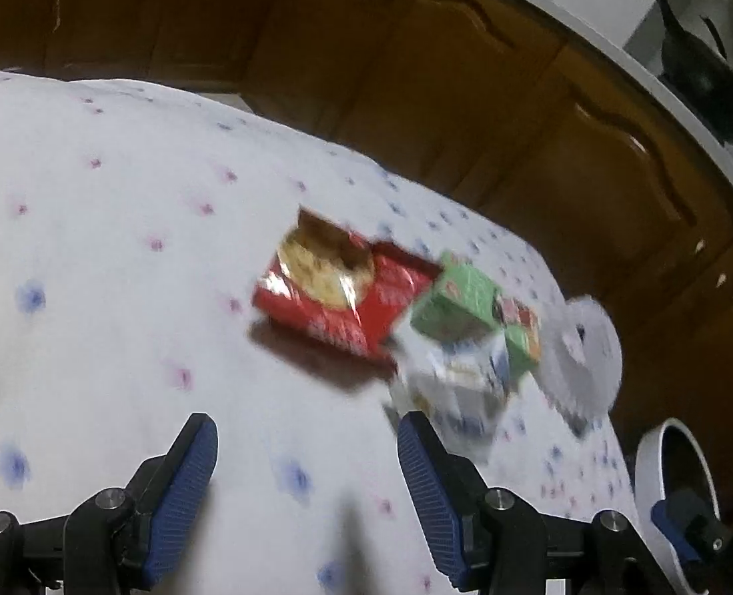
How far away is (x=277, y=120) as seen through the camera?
1.216m

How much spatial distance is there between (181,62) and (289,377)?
131.9 cm

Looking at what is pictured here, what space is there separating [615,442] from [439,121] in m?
0.745

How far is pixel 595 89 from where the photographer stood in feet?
1.931

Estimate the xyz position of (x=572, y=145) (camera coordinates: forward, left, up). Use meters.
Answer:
(0.655, -0.387, 0.277)

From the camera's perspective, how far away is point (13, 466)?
0.308 feet

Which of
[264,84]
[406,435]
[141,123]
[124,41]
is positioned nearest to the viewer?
[406,435]

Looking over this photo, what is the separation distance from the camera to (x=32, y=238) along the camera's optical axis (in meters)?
0.147

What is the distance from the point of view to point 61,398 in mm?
119

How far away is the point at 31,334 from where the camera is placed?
0.125 m

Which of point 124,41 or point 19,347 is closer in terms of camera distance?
point 19,347

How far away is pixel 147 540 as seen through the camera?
6.0cm

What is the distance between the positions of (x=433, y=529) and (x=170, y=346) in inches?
5.02

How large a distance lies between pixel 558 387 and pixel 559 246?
53.6 cm

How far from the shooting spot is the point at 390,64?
2.894 ft

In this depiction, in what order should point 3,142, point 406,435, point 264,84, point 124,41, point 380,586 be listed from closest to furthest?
point 406,435 → point 380,586 → point 3,142 → point 124,41 → point 264,84

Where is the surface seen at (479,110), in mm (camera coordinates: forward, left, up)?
(769, -243, 383)

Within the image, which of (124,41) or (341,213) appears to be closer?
(341,213)

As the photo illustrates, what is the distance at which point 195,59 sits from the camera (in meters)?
1.101

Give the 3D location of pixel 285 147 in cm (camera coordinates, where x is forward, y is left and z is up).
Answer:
(29.9, 6.0, 11.6)

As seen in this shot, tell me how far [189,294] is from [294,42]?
3.904ft

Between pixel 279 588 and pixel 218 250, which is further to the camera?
pixel 218 250

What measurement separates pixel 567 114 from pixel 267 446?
755 millimetres
